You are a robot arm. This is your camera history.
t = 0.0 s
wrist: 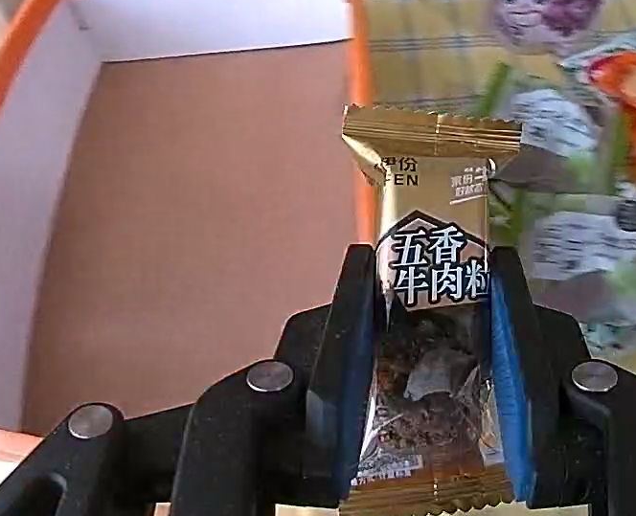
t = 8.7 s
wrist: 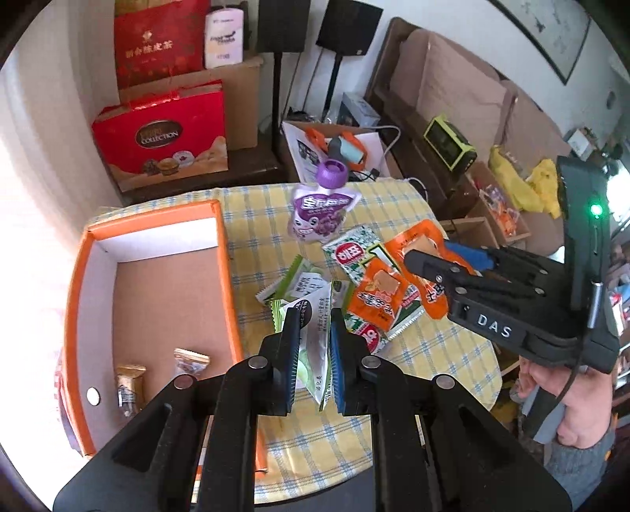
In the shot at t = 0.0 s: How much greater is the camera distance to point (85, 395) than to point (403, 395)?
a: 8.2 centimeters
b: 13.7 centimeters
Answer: b: 13.7 centimeters
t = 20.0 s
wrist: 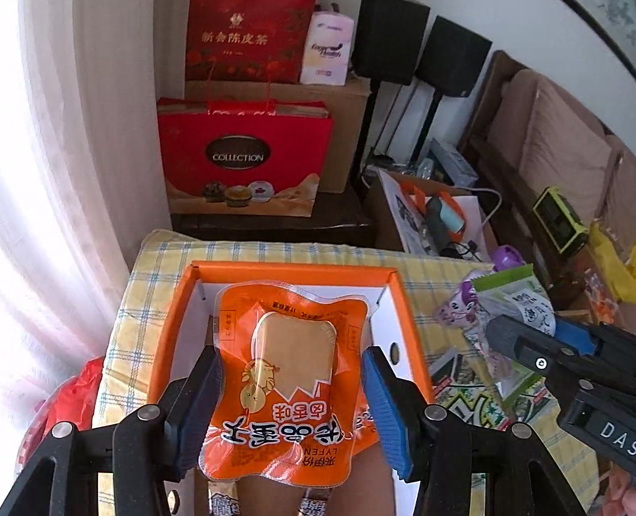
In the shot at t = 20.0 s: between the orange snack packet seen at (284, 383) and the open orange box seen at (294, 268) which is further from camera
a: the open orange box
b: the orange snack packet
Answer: a: the open orange box
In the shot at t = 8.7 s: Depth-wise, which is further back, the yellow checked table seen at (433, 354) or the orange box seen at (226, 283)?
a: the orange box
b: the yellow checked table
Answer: b: the yellow checked table
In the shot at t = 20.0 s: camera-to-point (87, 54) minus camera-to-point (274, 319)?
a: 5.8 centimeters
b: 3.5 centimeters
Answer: a: 5.8 centimeters
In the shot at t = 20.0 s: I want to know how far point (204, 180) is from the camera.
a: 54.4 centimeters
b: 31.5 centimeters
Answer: a: 54.4 centimeters
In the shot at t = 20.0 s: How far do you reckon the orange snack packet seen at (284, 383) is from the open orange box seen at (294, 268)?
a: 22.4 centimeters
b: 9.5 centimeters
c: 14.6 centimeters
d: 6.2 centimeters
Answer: c: 14.6 centimeters
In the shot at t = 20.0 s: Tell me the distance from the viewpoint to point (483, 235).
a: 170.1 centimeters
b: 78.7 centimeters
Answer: b: 78.7 centimeters
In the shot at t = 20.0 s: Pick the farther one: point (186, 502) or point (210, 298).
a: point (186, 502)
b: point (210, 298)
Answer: b: point (210, 298)
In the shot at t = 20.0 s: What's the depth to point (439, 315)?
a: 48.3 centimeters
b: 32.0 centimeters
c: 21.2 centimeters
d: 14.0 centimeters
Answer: b: 32.0 centimeters
